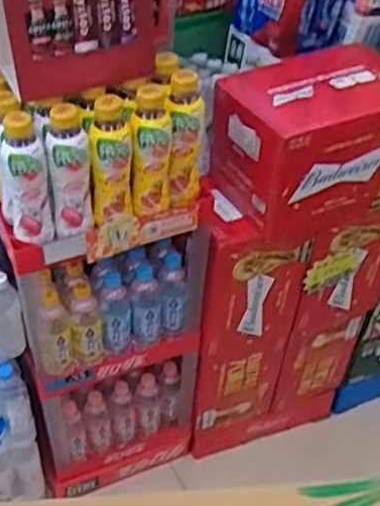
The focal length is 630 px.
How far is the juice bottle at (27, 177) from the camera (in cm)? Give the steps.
Edges: (15, 110), (37, 245)
True size ≈ 20.7 cm
Size in the image = √((37 - 15)² + (245 - 110)²) = 137 px
Distance from the camera = focal length · true size / size in the image = 630 · 20.7 / 137 = 95.2 cm
